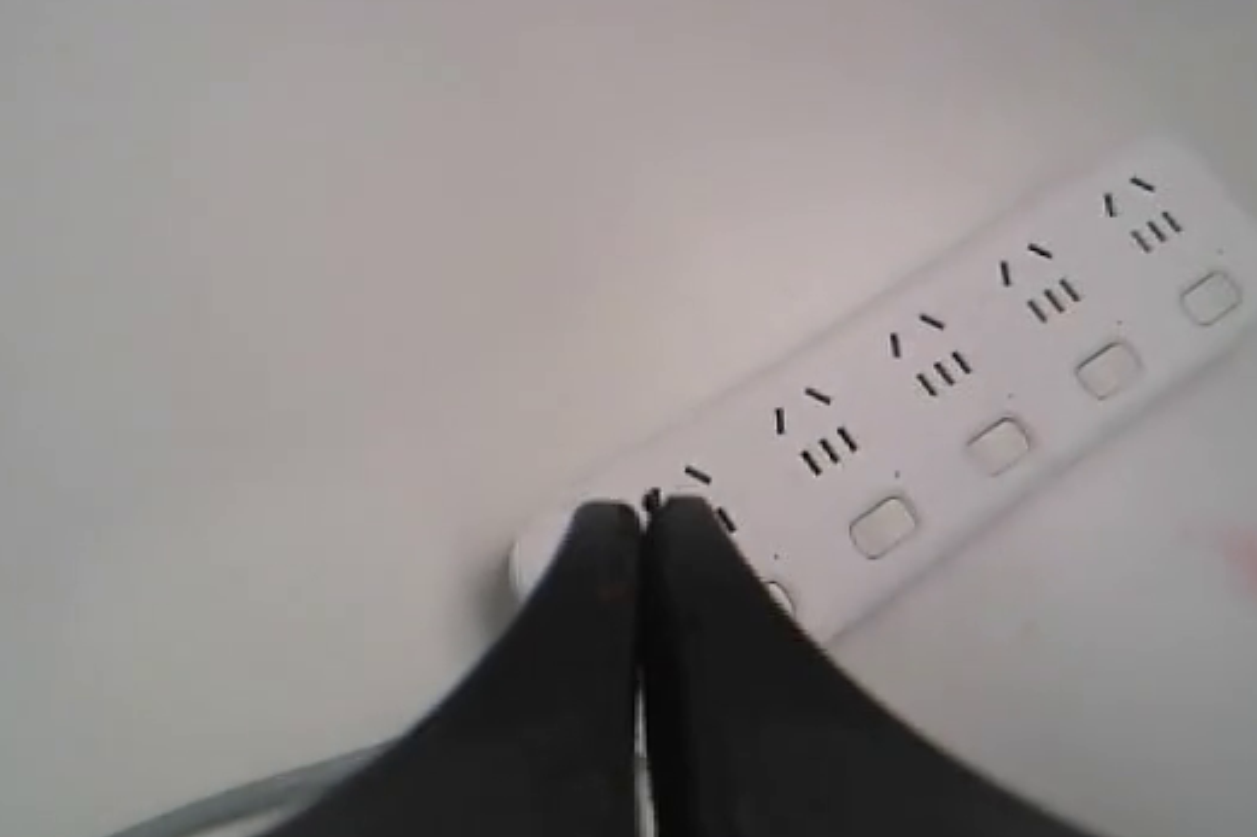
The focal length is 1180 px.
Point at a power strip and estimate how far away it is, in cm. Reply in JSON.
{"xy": [879, 445], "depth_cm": 33.7}
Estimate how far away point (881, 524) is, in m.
0.329
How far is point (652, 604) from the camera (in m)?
0.097
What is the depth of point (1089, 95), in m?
0.414
